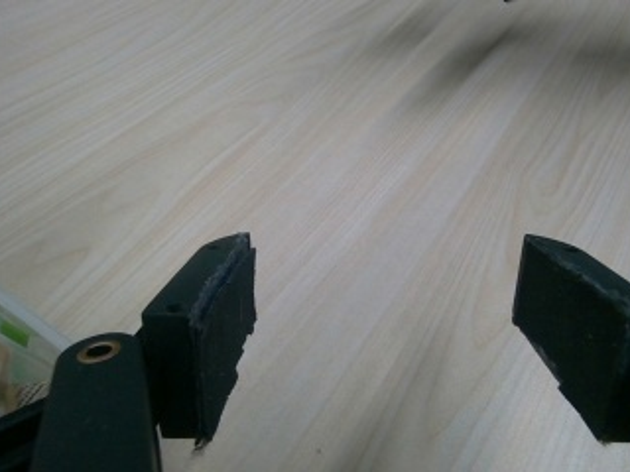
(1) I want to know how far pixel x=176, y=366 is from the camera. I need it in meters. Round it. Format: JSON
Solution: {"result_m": 0.07}
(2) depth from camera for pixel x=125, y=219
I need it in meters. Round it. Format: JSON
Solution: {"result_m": 0.22}
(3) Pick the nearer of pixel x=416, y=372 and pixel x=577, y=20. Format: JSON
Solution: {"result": "pixel x=416, y=372"}
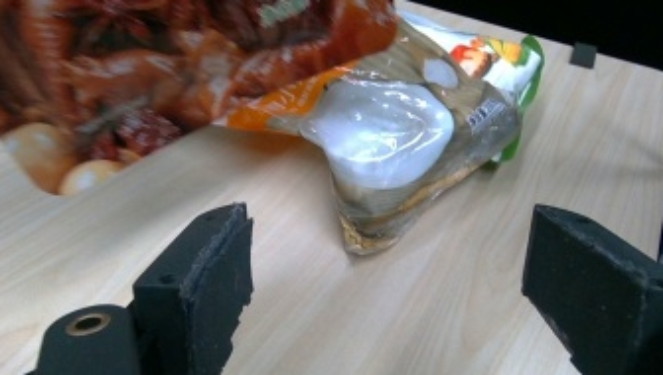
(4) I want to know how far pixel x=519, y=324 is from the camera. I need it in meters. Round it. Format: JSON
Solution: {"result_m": 0.20}
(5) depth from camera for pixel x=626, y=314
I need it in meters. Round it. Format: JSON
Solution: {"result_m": 0.07}
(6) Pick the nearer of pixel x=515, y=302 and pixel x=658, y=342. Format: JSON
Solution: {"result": "pixel x=658, y=342"}
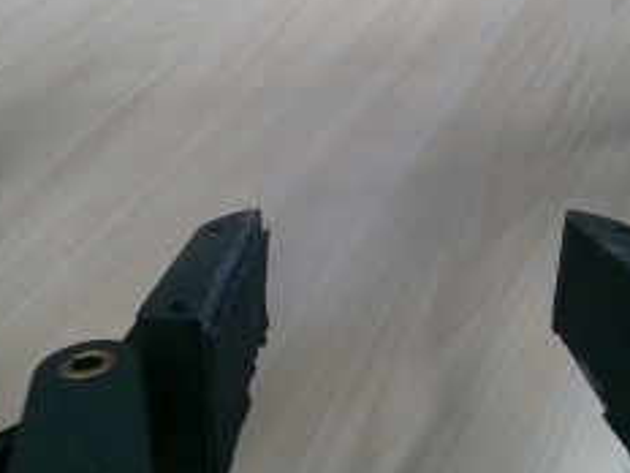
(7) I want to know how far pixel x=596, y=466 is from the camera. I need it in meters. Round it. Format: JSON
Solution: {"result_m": 0.15}
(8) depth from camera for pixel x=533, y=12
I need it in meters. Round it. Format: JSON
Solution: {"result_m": 0.27}
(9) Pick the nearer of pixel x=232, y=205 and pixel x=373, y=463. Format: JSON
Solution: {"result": "pixel x=373, y=463"}
